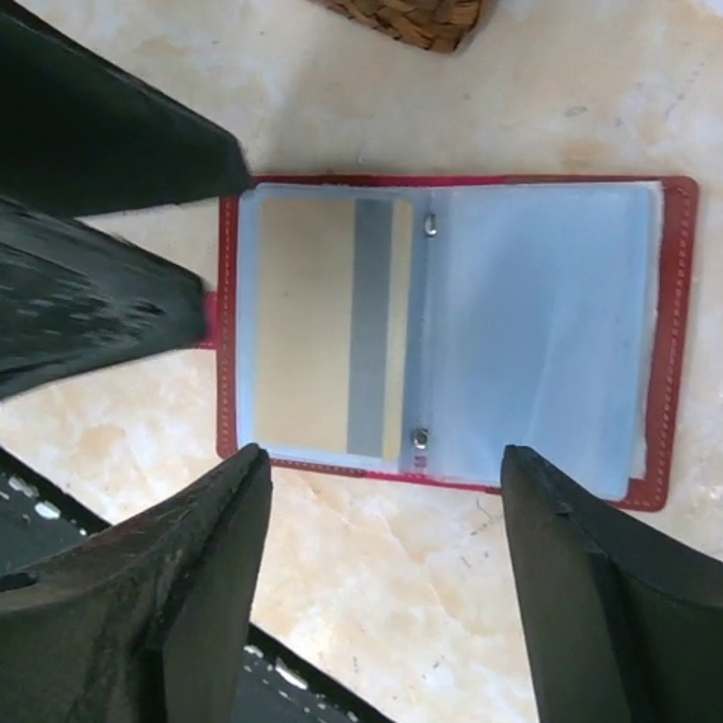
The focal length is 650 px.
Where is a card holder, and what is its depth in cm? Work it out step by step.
Position in the image: (550, 332)
Endpoints: (429, 484), (463, 176)
Apparent span = sqrt((463 - 429)^2 + (484 - 176)^2) = 310 px
True span: about 10.5 cm
Depth = focal length * true span / apparent span = 650 * 10.5 / 310 = 22.0 cm
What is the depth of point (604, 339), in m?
0.202
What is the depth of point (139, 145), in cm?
13.8
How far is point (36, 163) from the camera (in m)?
0.139
